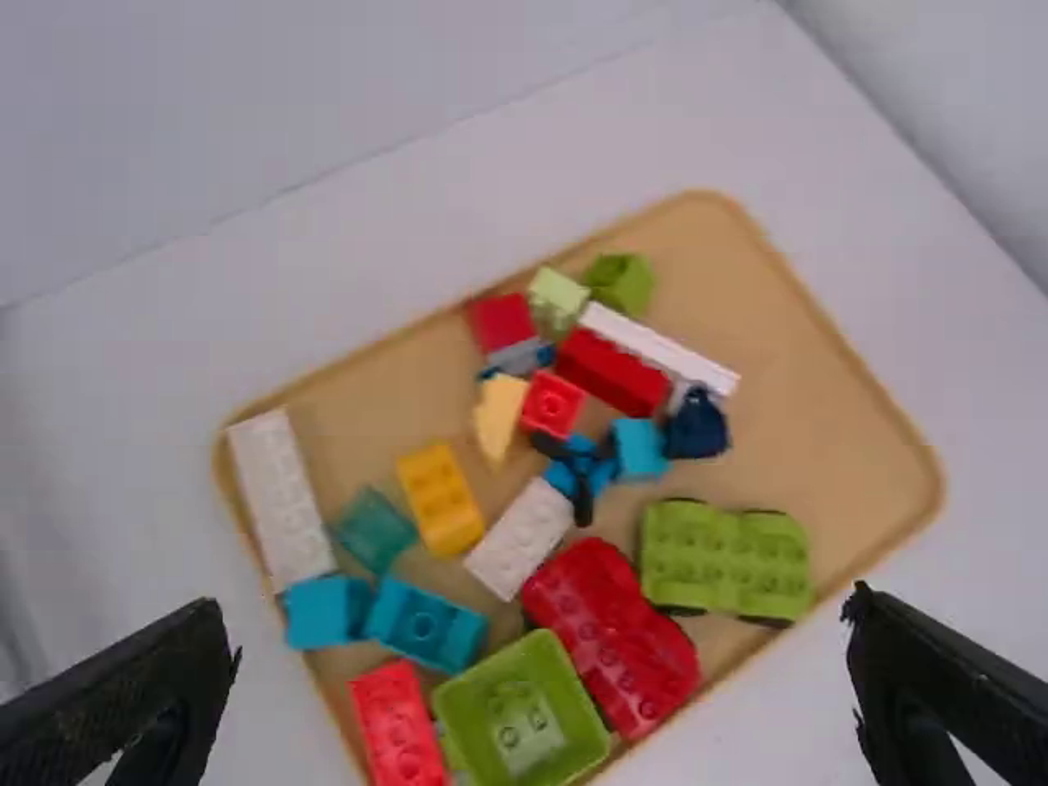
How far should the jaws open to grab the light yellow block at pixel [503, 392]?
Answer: 2.4 centimetres.
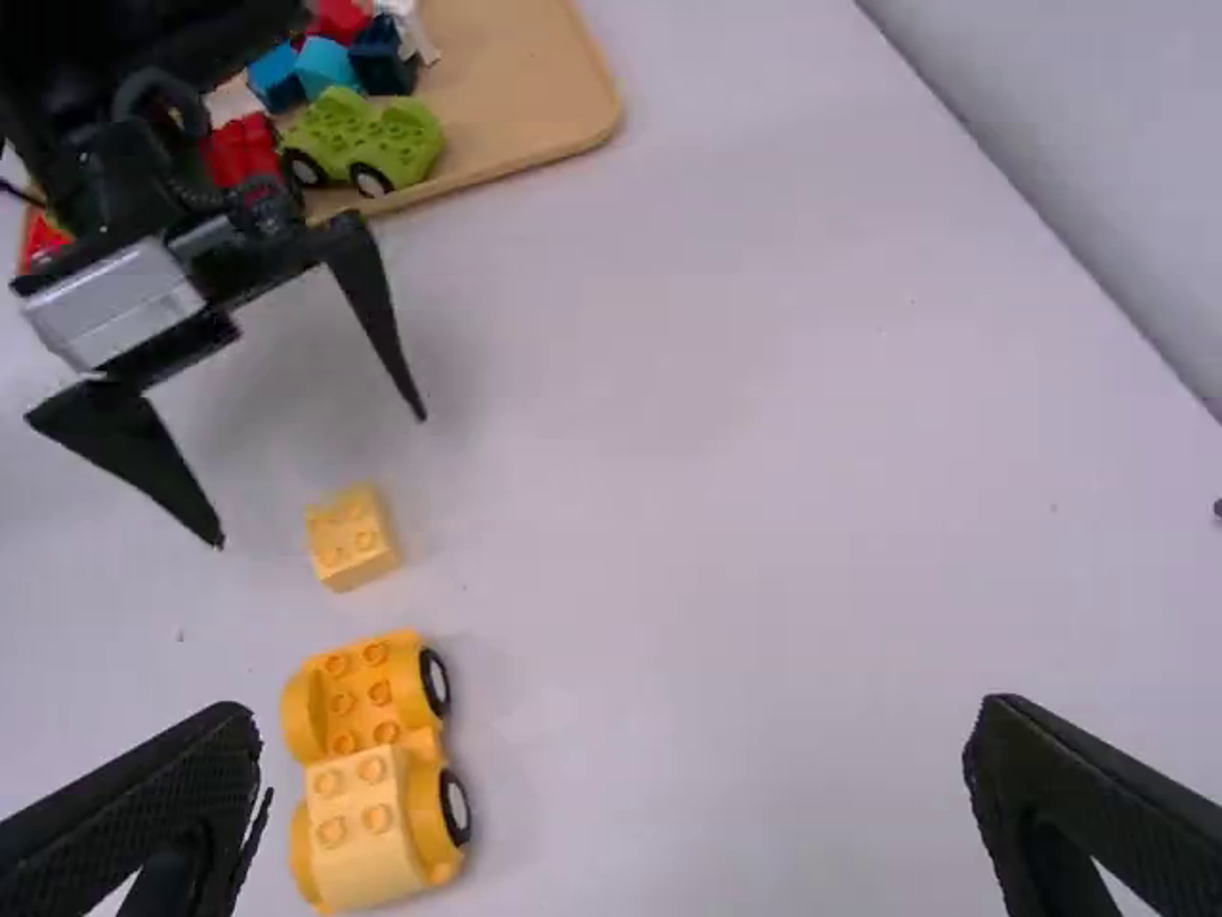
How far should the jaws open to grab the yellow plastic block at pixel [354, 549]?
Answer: 3.6 centimetres.
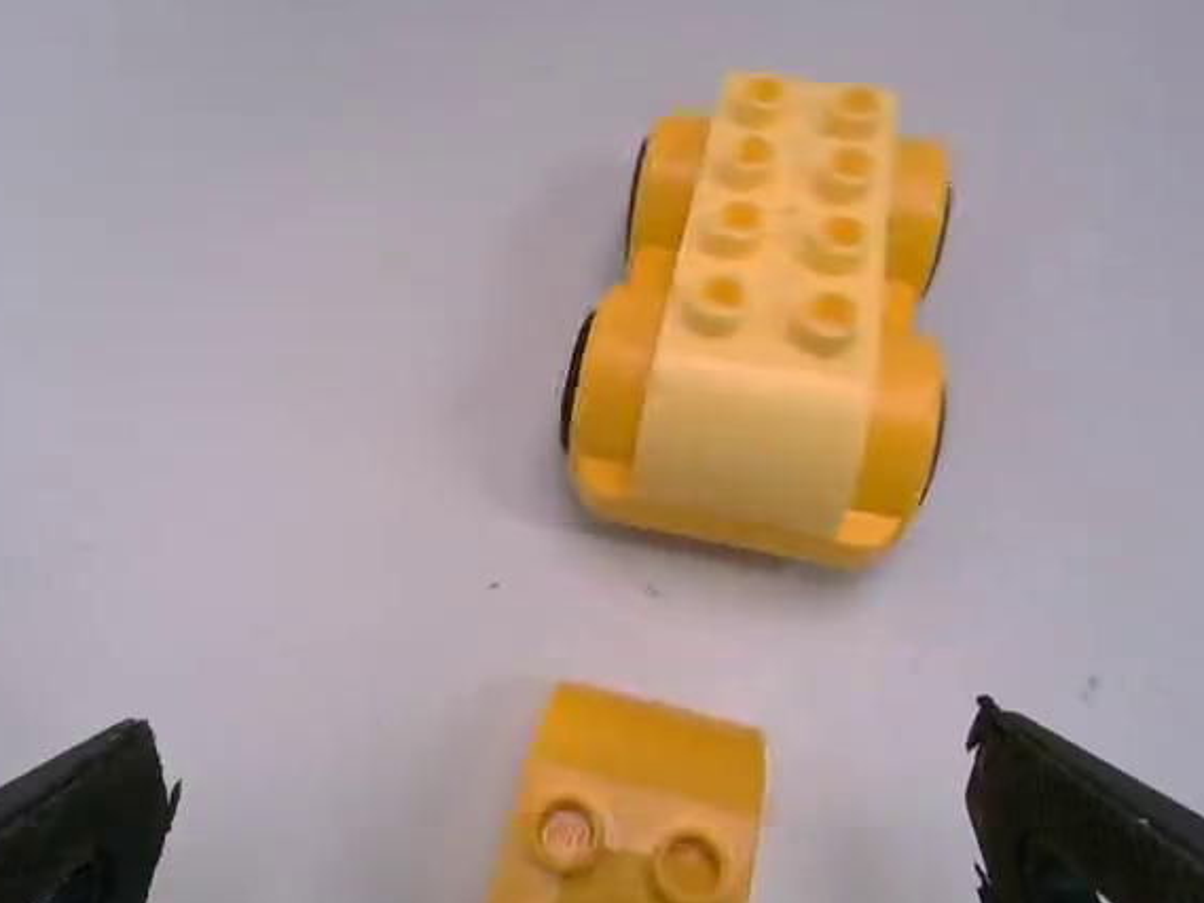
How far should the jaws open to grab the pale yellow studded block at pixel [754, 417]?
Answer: 3.2 centimetres.
